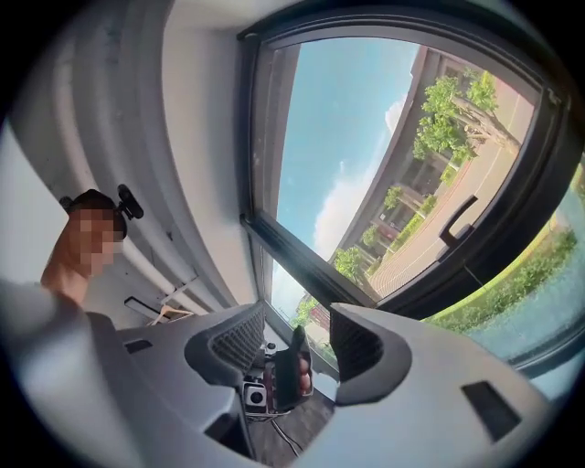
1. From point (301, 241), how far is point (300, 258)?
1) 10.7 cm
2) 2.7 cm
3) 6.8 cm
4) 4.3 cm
3) 6.8 cm
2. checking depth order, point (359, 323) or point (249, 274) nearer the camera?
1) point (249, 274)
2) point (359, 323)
2) point (359, 323)
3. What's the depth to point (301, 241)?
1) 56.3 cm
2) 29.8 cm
1) 56.3 cm
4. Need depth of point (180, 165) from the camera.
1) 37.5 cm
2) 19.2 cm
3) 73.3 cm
1) 37.5 cm
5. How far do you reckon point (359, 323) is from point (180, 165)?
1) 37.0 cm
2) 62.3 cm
2) 62.3 cm
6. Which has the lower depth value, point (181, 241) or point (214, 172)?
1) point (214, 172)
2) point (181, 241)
1) point (214, 172)
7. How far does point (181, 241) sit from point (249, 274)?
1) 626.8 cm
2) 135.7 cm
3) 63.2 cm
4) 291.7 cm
3) 63.2 cm
